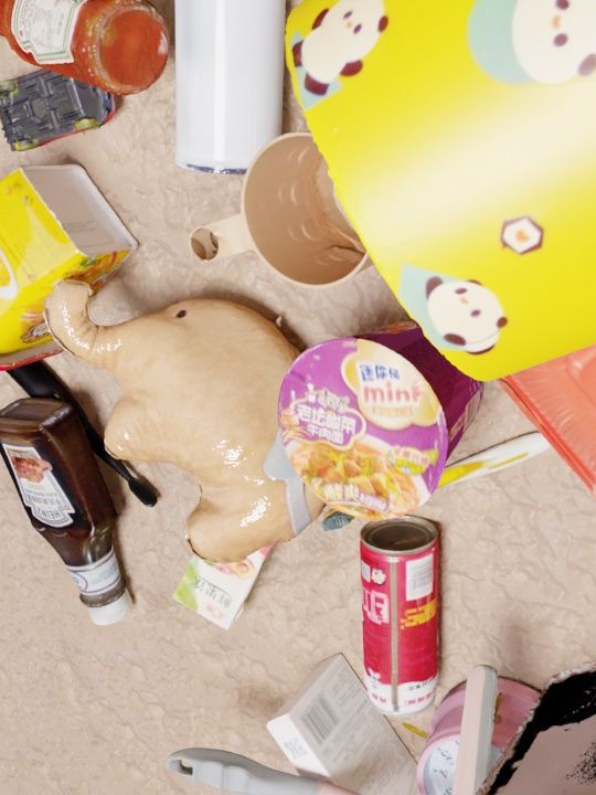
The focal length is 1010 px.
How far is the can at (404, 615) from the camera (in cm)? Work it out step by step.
Edge pixels: (400, 516), (399, 716)
True span ≈ 13.9 cm
Span in the image = √((400 - 399)² + (716 - 516)²) = 200 px
Depth = focal length × true span / span in the image = 1010 × 13.9 / 200 = 70.2 cm
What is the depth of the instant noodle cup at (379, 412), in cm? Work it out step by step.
Edge pixels: (278, 399), (480, 399)
True span ≈ 12.5 cm
Span in the image = 480 - 278 = 202 px
Depth = focal length × true span / span in the image = 1010 × 12.5 / 202 = 62.5 cm
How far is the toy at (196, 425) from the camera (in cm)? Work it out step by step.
Edge pixels: (86, 285), (225, 563)
True span ≈ 20.7 cm
Span in the image = √((225 - 86)² + (563 - 285)²) = 311 px
Depth = focal length × true span / span in the image = 1010 × 20.7 / 311 = 67.2 cm
